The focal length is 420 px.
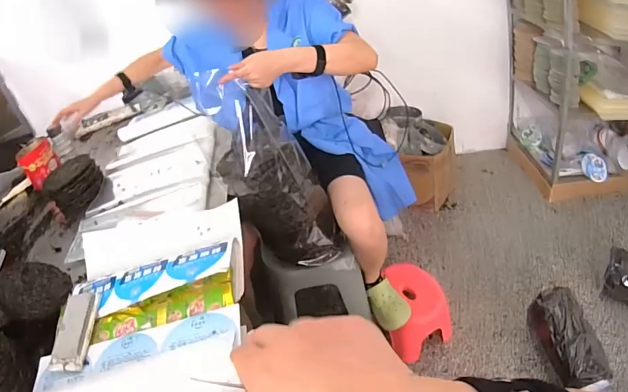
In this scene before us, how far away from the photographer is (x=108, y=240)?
969mm

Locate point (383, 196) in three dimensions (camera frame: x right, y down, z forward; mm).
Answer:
(215, -4, 1293)

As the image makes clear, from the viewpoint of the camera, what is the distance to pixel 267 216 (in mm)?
1038

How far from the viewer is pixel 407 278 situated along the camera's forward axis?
4.661ft

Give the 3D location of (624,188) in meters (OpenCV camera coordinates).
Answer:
(1.586, -0.161, 1.717)

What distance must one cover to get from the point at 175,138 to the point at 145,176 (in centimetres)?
19.5

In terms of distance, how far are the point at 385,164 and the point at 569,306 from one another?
767mm

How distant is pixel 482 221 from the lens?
1.844 m

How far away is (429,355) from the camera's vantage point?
1.359m

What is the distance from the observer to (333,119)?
3.929 feet

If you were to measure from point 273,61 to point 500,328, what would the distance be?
120.3cm

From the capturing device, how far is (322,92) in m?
1.144

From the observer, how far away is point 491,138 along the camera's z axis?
2.205 meters

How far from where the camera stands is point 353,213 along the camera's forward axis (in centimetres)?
102.6

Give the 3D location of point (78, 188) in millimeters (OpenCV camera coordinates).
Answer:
(-750, -60, 1207)
